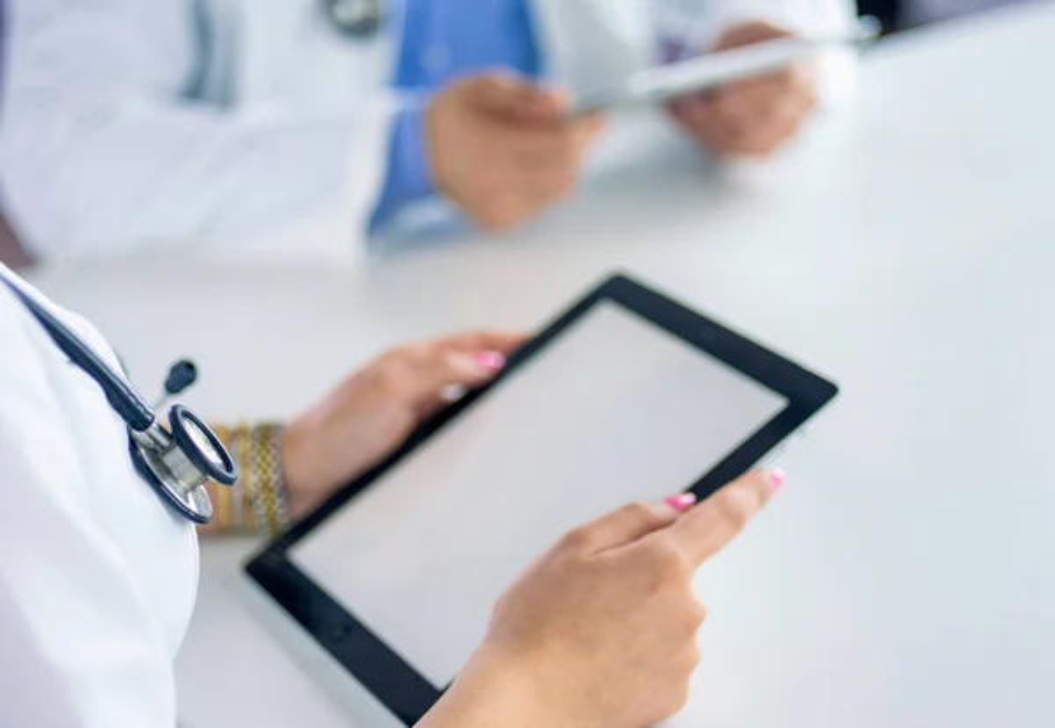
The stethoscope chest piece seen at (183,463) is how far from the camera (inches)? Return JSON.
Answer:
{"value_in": 25.1}
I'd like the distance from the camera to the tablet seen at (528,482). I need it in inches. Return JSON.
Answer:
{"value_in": 30.1}
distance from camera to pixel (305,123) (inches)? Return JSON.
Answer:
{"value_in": 38.0}
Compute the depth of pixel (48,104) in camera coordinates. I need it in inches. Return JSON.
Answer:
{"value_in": 38.5}
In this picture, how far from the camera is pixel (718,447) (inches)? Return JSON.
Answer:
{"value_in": 29.0}
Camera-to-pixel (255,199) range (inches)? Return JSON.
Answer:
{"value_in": 38.0}
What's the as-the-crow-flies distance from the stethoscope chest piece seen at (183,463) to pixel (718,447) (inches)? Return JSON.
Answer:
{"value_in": 8.9}
